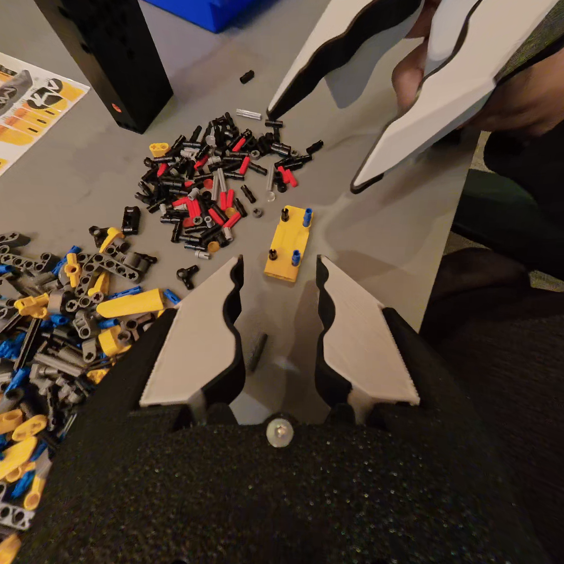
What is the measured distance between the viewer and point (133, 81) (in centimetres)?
18.4

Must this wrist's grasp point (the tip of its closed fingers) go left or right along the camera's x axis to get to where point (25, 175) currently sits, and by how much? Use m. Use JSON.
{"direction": "left", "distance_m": 0.210}

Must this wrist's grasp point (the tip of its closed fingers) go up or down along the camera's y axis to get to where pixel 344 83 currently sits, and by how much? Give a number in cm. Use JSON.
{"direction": "up", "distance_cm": 11.2}

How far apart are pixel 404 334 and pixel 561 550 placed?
121mm

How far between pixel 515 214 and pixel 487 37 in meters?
0.22

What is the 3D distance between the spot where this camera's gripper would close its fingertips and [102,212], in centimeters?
14.9

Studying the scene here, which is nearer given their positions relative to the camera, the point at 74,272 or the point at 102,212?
the point at 74,272

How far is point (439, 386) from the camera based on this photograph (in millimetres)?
66

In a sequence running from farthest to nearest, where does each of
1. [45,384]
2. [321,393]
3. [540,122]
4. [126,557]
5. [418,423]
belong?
[540,122] > [45,384] > [321,393] > [418,423] > [126,557]

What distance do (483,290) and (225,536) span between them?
0.922ft

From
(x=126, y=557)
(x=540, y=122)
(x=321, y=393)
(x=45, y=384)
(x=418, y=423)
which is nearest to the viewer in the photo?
(x=126, y=557)

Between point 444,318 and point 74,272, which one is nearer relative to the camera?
point 74,272

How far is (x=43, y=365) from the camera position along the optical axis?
14.4 cm

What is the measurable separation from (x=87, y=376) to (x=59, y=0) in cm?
21.0

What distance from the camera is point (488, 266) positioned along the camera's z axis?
0.26 m

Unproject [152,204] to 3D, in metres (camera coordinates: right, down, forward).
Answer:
(-0.099, -0.060, 0.182)

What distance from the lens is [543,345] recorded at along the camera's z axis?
0.15 metres

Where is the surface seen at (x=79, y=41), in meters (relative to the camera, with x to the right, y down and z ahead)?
(-0.128, -0.151, 0.149)

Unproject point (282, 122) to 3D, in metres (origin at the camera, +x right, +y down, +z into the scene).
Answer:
(0.001, -0.141, 0.209)

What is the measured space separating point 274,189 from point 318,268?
0.10 meters

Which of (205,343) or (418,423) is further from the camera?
(205,343)

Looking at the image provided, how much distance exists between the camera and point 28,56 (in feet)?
0.78

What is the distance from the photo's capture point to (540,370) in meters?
0.14

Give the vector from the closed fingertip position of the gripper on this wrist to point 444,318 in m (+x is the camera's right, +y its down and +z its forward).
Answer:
(0.139, 0.045, 0.050)

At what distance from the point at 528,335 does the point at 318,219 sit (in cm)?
16.3

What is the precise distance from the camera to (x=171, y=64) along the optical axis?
237 millimetres

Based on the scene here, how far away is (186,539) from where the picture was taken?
0.04 meters
